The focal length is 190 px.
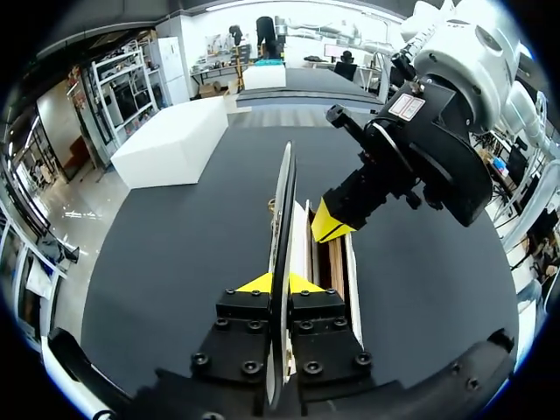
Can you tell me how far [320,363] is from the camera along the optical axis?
0.047 m

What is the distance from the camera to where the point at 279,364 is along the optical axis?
0.235 ft

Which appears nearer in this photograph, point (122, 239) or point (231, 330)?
point (231, 330)

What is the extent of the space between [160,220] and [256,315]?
1.469ft

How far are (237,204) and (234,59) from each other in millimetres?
5213

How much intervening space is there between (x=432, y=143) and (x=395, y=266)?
30.7cm

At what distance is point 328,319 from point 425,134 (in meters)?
0.127

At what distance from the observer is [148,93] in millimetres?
2529

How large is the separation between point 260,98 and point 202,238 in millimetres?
997

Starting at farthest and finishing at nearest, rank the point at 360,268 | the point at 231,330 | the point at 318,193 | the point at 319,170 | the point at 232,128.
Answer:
the point at 232,128 > the point at 319,170 > the point at 318,193 > the point at 360,268 > the point at 231,330

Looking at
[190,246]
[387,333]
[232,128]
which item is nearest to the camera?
[387,333]

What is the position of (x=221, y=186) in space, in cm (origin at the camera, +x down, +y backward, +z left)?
(-5.8, -47.7, 15.5)

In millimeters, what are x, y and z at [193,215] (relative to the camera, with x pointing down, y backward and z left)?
(18, -416, 208)

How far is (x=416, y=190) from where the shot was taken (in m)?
0.446

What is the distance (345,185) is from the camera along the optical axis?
162 mm

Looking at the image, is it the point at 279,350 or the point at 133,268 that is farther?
the point at 133,268

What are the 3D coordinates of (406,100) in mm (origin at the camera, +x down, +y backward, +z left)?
(-89, -106, -104)

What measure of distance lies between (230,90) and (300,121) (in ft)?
14.479

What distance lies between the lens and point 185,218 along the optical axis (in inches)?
16.17

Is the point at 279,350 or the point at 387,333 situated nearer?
the point at 279,350

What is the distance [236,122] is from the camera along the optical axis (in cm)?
75.6

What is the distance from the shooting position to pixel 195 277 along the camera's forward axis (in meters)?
0.314

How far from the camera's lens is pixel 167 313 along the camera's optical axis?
261mm
